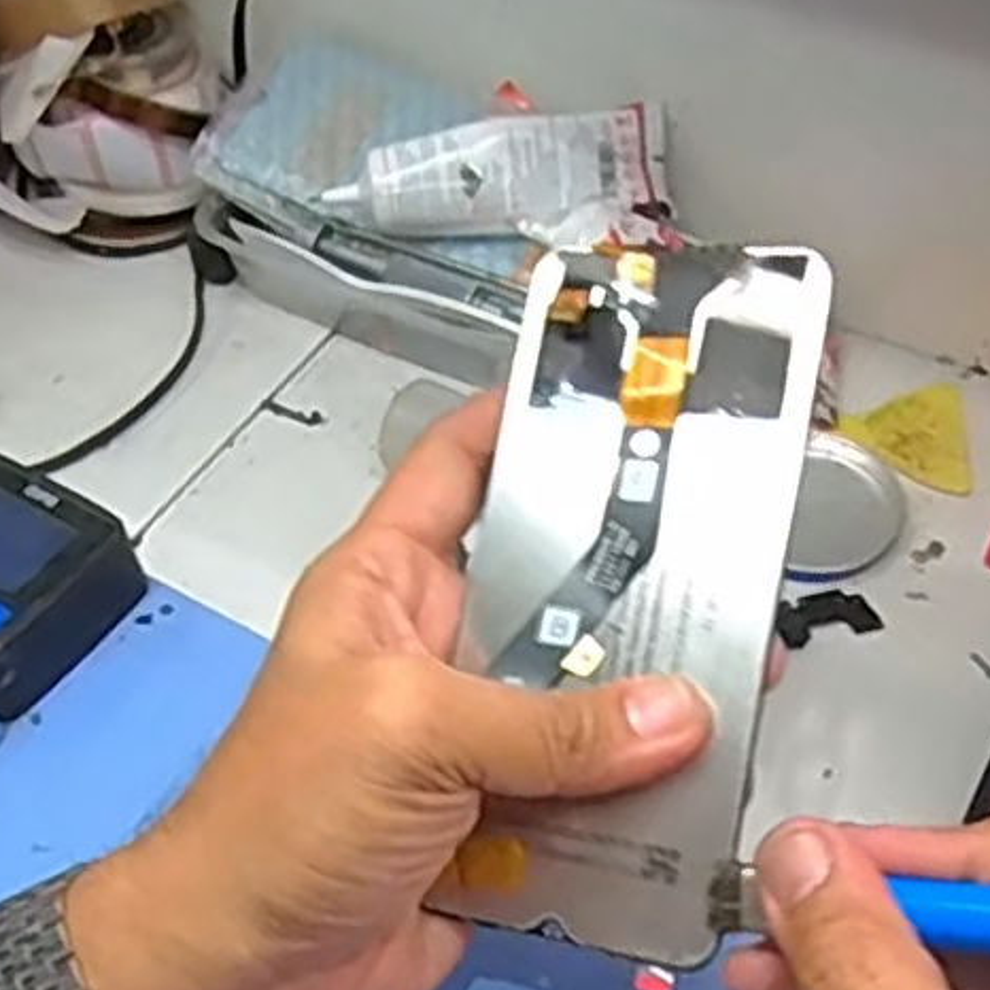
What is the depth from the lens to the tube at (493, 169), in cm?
47.8
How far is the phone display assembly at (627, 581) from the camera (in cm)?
29.0
